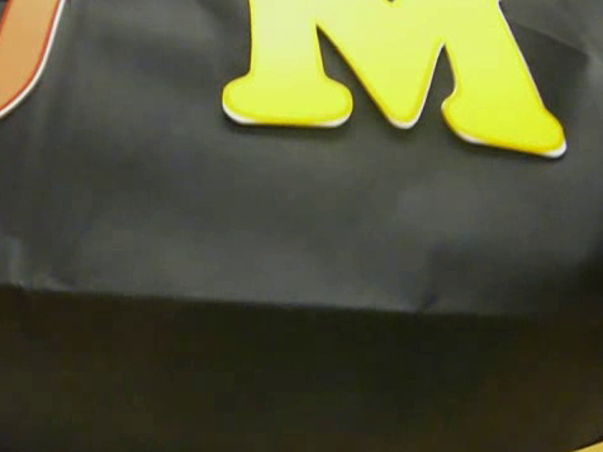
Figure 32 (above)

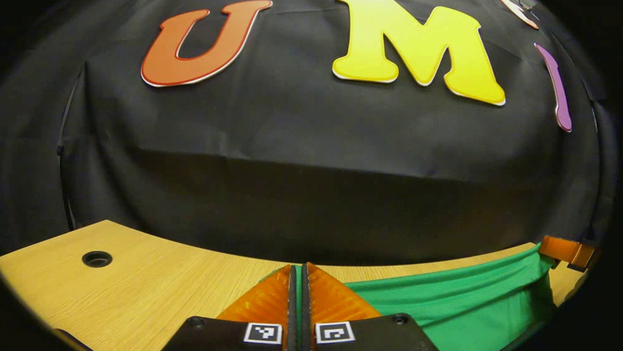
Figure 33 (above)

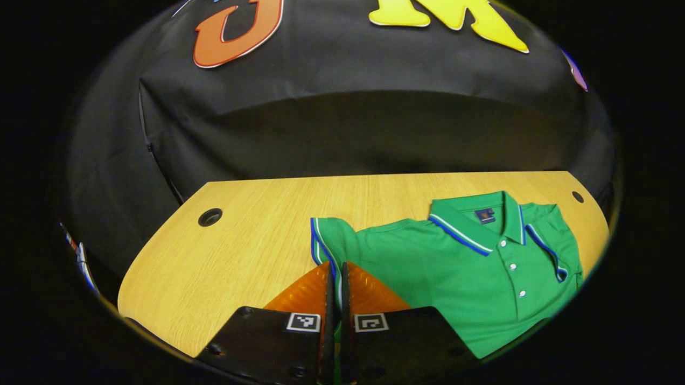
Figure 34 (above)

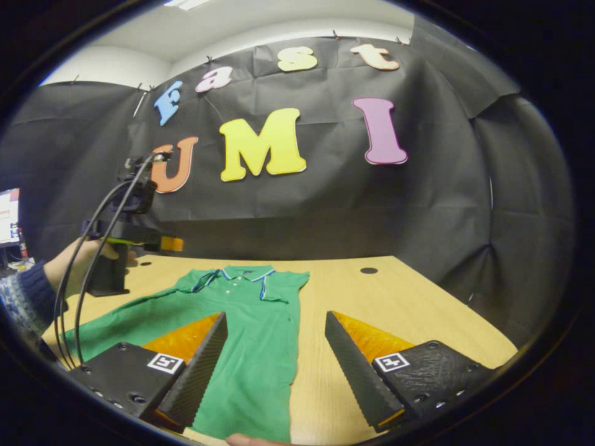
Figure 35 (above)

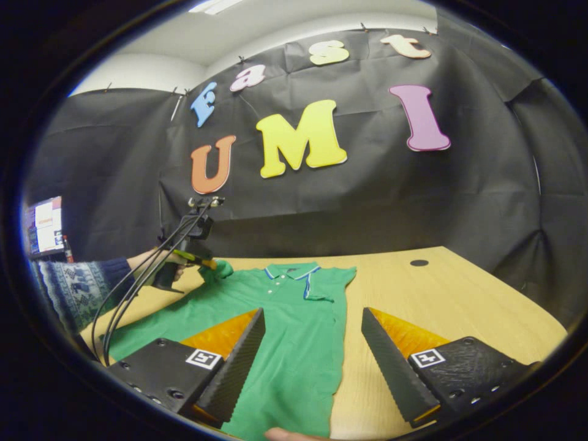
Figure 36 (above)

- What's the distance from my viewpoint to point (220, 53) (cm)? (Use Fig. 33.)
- 29.0 centimetres
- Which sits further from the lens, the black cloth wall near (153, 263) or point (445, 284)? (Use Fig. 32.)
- point (445, 284)
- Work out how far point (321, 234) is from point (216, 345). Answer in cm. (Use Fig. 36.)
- 63.5 centimetres
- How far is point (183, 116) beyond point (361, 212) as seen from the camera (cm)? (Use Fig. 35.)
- 10.3 centimetres
